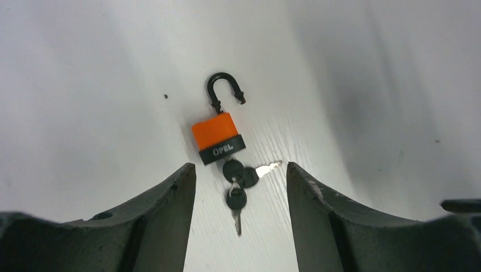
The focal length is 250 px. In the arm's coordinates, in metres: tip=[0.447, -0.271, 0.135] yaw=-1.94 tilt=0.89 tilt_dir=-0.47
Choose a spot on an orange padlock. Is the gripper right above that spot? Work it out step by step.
Orange padlock: pixel (218, 137)
Where the gripper would land: (230, 155)
Offset right in the picture ~ -0.013 m
Offset up in the picture ~ 0.019 m
Picture right, in the arm's axes = (cos(yaw), sin(yaw)) = (cos(-1.94), sin(-1.94)) = (-0.361, -0.933)
Picture up, in the arm's axes = (-sin(yaw), cos(yaw)) = (0.933, -0.361)
Move = offset right * picture right + offset up * picture up = -0.013 * (-0.361, -0.933) + 0.019 * (0.933, -0.361) = (0.022, 0.005) m
Target = tip + move = (0.447, -0.271) + (0.022, 0.005) = (0.469, -0.266) m
Length of the move = sqrt(0.022**2 + 0.005**2) = 0.023 m
Lined up (within 0.02 m)? 0.023 >= 0.02, so no
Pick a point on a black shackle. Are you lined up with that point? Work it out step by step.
Black shackle: pixel (219, 76)
Where the gripper would land: (230, 155)
Offset right in the picture ~ -0.010 m
Offset up in the picture ~ 0.082 m
Picture right, in the arm's axes = (cos(yaw), sin(yaw)) = (cos(-1.94), sin(-1.94)) = (-0.361, -0.933)
Picture up, in the arm's axes = (-sin(yaw), cos(yaw)) = (0.933, -0.361)
Move = offset right * picture right + offset up * picture up = -0.010 * (-0.361, -0.933) + 0.082 * (0.933, -0.361) = (0.080, -0.020) m
Target = tip + move = (0.447, -0.271) + (0.080, -0.020) = (0.527, -0.291) m
Length of the move = sqrt(0.080**2 + (-0.020)**2) = 0.082 m
Lined up (within 0.02 m)? 0.082 >= 0.02, so no
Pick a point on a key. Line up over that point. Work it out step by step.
Key: pixel (236, 196)
Where the gripper would land: (230, 155)
Offset right in the picture ~ 0.007 m
Offset up in the picture ~ -0.046 m
Picture right, in the arm's axes = (cos(yaw), sin(yaw)) = (cos(-1.94), sin(-1.94)) = (-0.361, -0.933)
Picture up, in the arm's axes = (-sin(yaw), cos(yaw)) = (0.933, -0.361)
Move = offset right * picture right + offset up * picture up = 0.007 * (-0.361, -0.933) + (-0.046) * (0.933, -0.361) = (-0.045, 0.010) m
Target = tip + move = (0.447, -0.271) + (-0.045, 0.010) = (0.402, -0.261) m
Length of the move = sqrt((-0.045)**2 + 0.010**2) = 0.046 m
Lined up before the move (within 0.02 m)? 0.046 >= 0.02, so no
